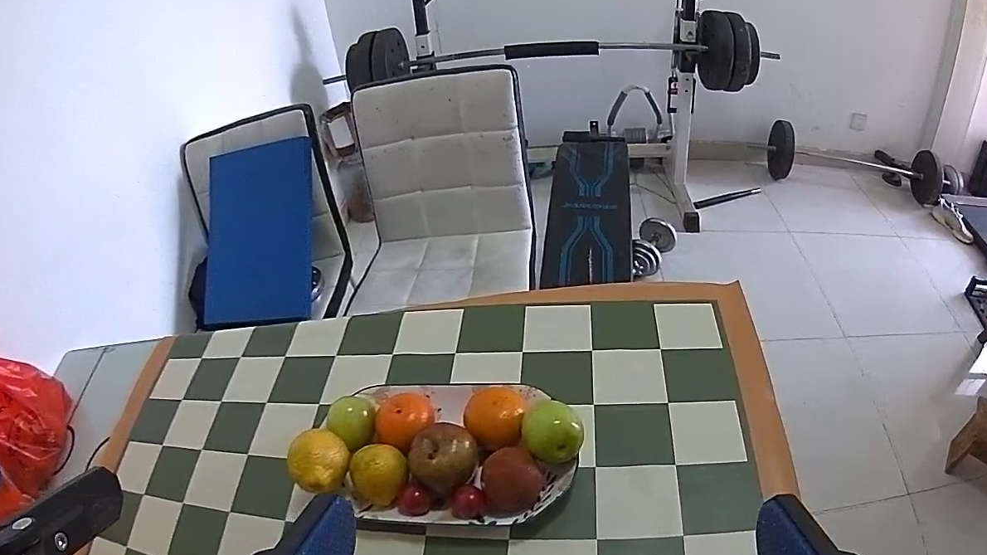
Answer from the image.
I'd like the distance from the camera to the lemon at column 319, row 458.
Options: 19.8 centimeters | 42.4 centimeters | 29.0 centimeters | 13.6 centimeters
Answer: 42.4 centimeters
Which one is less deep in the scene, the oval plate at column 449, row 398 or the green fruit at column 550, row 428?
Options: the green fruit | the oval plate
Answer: the green fruit
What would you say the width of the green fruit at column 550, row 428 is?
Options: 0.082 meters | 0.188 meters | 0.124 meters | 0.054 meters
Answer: 0.054 meters
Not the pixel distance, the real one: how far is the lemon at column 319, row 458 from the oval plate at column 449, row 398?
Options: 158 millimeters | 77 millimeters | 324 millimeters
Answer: 158 millimeters
